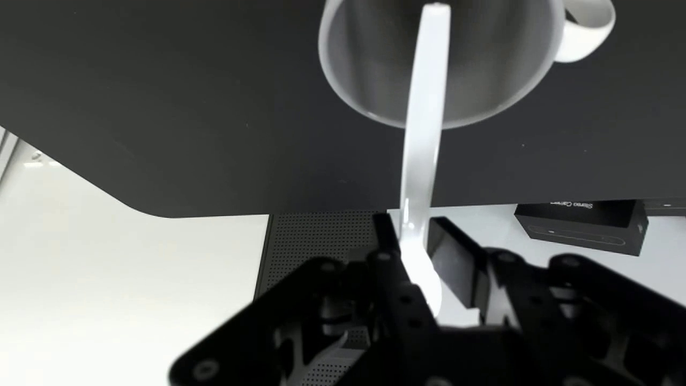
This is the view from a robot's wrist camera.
<question>what is the distance from camera to pixel (395, 172) minus the distance to pixel (209, 369)
Measure in centimetres. Format: JSON</question>
<answer>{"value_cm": 38.2}</answer>
<question>Pick the nearer of pixel (463, 57) and pixel (132, 348). Format: JSON</question>
<answer>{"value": "pixel (463, 57)"}</answer>
<question>how far between pixel (132, 348) and pixel (395, 172)
Measure in centimetres. Format: JSON</question>
<answer>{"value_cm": 106.9}</answer>
<question>Give the depth of pixel (638, 144) relative to the camera. Measure in centimetres. Format: JSON</question>
<answer>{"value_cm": 38.3}</answer>
<question>Camera-to-pixel (227, 109) range, in centimetres? Format: JSON</question>
<answer>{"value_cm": 38.7}</answer>
